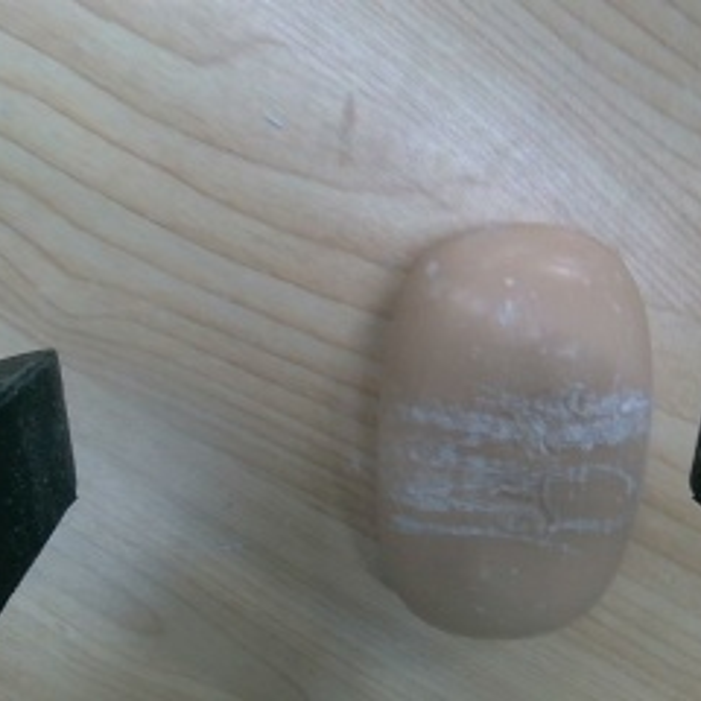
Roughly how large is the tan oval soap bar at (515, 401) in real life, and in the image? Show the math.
True size ≈ 8.6 cm
Edges: (515, 229), (515, 635)
Apparent size = 635 - 229 = 406 px
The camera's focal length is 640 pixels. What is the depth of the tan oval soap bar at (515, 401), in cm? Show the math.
Depth = focal length * true size / apparent size = 640 * 8.6 / 406 = 13.6 cm
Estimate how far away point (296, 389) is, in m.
0.15
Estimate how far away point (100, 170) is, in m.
0.14
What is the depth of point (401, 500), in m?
0.13
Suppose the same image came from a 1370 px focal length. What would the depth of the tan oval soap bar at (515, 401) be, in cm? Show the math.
Depth = focal length * true size / apparent size = 1370 * 8.6 / 406 = 29.0 cm
